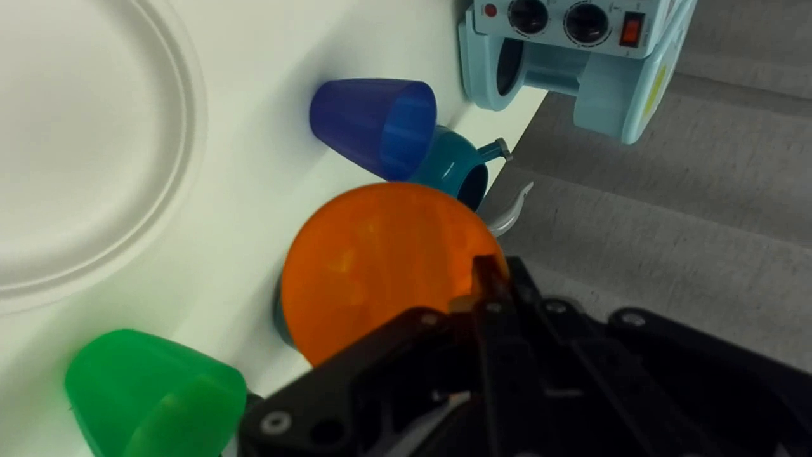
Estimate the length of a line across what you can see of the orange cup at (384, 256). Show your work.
Real size ≈ 8.1 cm
Edge pixels: (282, 298), (479, 219)
Apparent size = √((479 − 282)² + (298 − 219)²) = 212 px
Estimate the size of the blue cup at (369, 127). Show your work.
Real size ≈ 9.9 cm
Edge pixels: (310, 124), (432, 132)
Apparent size = √((432 − 310)² + (132 − 124)²) = 122 px
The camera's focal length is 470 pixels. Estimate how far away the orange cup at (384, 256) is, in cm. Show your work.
Depth = focal length × real size ÷ apparent size = 470 × 8.1 ÷ 212 = 18.0 cm
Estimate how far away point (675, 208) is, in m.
1.000
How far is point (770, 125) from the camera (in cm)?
103.9
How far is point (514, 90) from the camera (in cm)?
61.3
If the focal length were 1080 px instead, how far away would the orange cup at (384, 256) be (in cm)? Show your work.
Depth = focal length × real size ÷ apparent size = 1080 × 8.1 ÷ 212 = 41.3 cm
